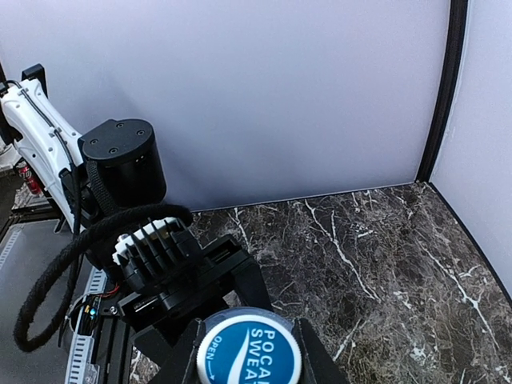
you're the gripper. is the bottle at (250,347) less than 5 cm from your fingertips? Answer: yes
